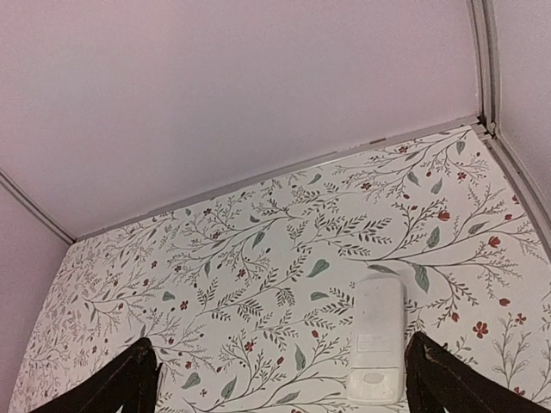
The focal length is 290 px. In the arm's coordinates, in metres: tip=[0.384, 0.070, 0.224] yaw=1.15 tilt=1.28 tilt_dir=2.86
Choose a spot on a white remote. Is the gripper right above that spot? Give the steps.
White remote: at (375, 373)
Where the gripper would land: (373, 404)
Gap right in the image ≈ 0.008 m
Gap up in the image ≈ 0.029 m
Image right, in the arm's axes = (cos(yaw), sin(yaw)) = (cos(1.15), sin(1.15)) = (0.408, 0.913)
Image up, in the arm's axes = (-sin(yaw), cos(yaw)) = (-0.913, 0.408)
Move = gap right · image right + gap up · image up = 0.008 · (0.408, 0.913) + 0.029 · (-0.913, 0.408) = (-0.023, 0.019) m
Target = tip + move = (0.384, 0.070) + (-0.023, 0.019) = (0.361, 0.089) m
Length of the move = √((-0.023)² + 0.019²) = 0.030 m
Lined up (within 0.02 m)? 0.030 ≥ 0.02, so no
